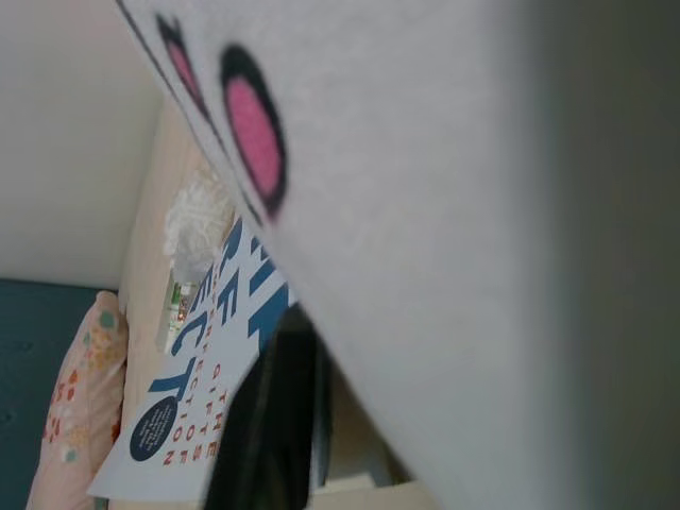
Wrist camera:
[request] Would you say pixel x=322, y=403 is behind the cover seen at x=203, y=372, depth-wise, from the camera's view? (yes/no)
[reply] No.
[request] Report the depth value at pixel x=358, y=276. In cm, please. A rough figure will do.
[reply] 6 cm, roughly.
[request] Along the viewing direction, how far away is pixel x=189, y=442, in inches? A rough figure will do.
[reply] 7 in.
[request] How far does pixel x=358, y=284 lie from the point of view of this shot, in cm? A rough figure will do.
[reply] Close to 6 cm.
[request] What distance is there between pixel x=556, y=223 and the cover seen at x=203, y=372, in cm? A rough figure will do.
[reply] Estimated: 18 cm.
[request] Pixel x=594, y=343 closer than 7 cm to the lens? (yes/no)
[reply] Yes.
